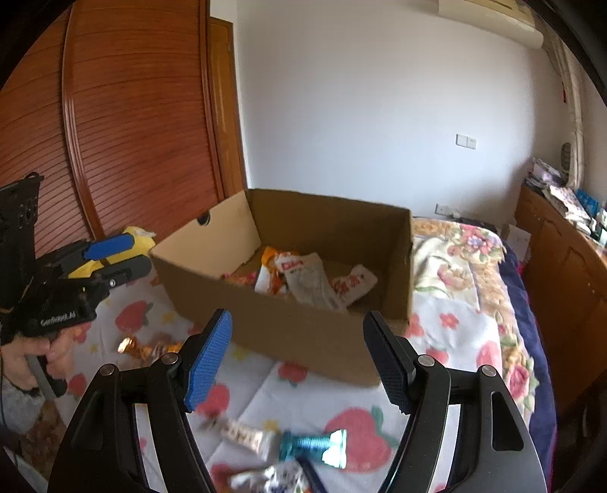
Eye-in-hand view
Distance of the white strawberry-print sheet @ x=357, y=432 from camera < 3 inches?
No
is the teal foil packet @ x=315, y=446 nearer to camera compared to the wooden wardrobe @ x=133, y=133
Yes
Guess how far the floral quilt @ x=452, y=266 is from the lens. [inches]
30.7 inches
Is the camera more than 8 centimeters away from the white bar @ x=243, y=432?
Yes
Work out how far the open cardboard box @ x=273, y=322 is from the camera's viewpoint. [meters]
0.209 meters
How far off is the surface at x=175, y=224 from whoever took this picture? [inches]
36.8 inches
